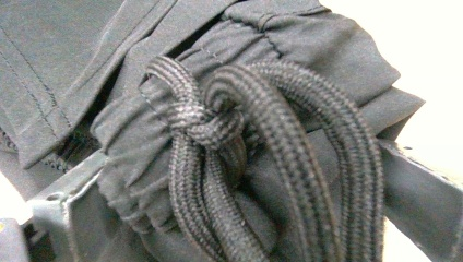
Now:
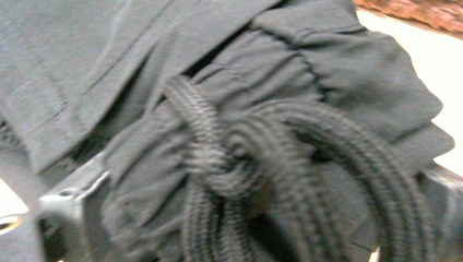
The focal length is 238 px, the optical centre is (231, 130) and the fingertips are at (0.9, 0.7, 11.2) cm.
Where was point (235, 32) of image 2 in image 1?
[208, 22]
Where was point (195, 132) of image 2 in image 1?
[177, 94]
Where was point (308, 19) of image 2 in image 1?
[271, 6]
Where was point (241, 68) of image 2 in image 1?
[215, 48]
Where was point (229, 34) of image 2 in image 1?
[203, 23]
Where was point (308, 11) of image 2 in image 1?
[271, 0]
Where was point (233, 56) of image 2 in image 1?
[207, 39]
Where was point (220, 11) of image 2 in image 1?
[191, 10]
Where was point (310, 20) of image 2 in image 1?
[273, 6]
